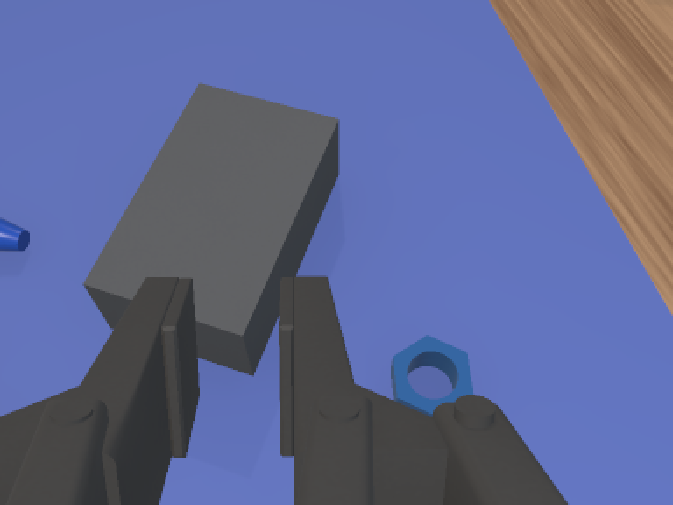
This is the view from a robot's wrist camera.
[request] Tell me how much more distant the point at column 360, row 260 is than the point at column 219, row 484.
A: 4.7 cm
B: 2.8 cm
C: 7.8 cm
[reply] B
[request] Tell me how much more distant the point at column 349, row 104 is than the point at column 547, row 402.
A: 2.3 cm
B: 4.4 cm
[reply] B
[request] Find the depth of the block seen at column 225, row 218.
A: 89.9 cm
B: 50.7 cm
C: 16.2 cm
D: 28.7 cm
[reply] C
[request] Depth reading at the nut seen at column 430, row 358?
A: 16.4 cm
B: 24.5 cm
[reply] A
